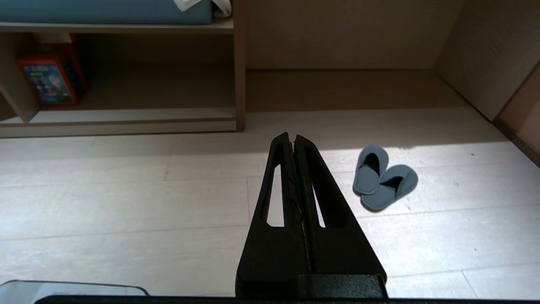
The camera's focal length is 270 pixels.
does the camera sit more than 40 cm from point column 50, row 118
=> Yep.
